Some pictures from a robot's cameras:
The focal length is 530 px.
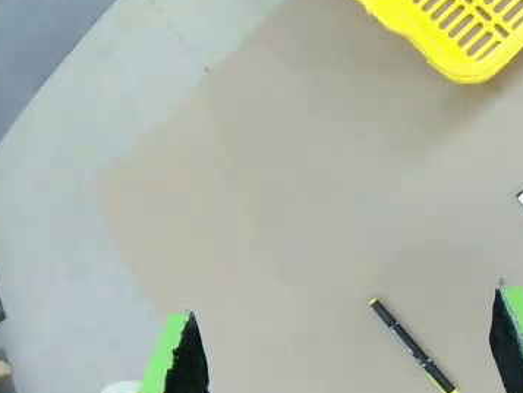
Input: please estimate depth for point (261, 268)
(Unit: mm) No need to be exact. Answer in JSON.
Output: {"answer_mm": 598}
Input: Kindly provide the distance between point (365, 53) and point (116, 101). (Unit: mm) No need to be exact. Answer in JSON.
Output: {"answer_mm": 1420}
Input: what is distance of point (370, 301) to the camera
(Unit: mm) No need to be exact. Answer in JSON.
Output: {"answer_mm": 543}
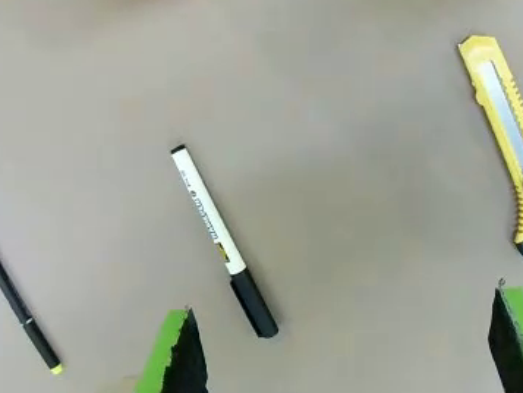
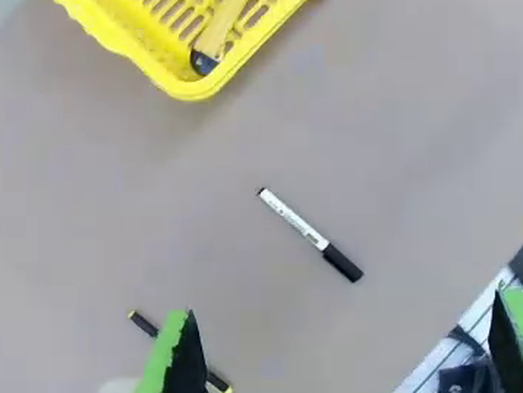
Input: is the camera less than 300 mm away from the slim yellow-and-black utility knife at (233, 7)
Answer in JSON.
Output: {"answer": false}
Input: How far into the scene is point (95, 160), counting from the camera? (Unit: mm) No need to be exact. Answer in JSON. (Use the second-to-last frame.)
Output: {"answer_mm": 342}
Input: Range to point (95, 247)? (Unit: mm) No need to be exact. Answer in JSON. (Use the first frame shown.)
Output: {"answer_mm": 1834}
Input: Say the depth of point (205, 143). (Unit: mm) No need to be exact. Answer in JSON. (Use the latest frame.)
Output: {"answer_mm": 537}
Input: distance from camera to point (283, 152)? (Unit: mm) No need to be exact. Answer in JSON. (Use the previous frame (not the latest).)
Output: {"answer_mm": 319}
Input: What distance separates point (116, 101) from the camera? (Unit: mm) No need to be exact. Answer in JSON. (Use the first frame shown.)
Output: {"answer_mm": 1813}
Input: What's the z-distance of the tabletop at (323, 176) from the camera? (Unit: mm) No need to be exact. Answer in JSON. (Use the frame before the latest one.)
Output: {"answer_mm": 319}
